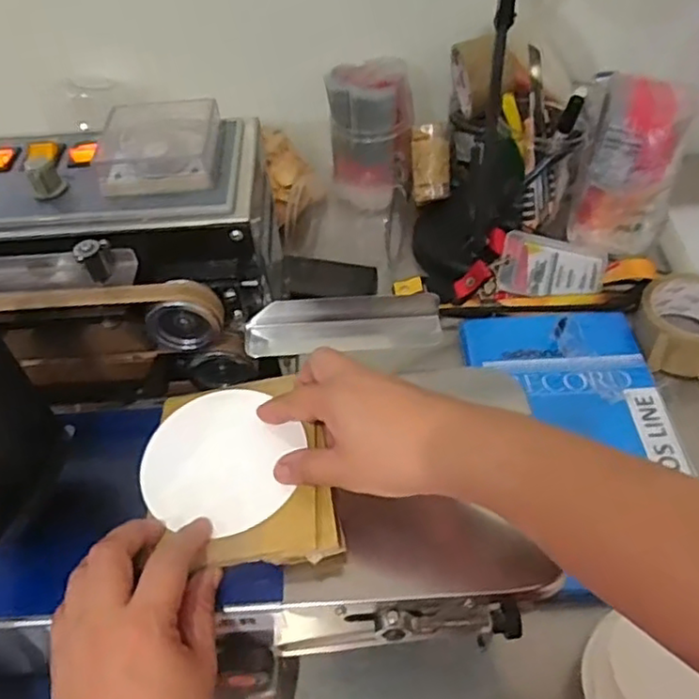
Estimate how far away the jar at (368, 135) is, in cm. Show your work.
Edge pixels: (367, 60), (381, 210)
True size ≈ 18.2 cm
Size in the image = √((381 - 367)² + (210 - 60)²) = 151 px
Focal length ≈ 650 px
Distance = focal length × true size / size in the image = 650 × 18.2 / 151 = 78.3 cm
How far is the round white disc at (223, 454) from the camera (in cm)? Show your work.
Edge pixels: (145, 447), (307, 447)
True size ≈ 9.4 cm
Size in the image = 307 - 145 = 162 px
Distance = focal length × true size / size in the image = 650 × 9.4 / 162 = 37.7 cm
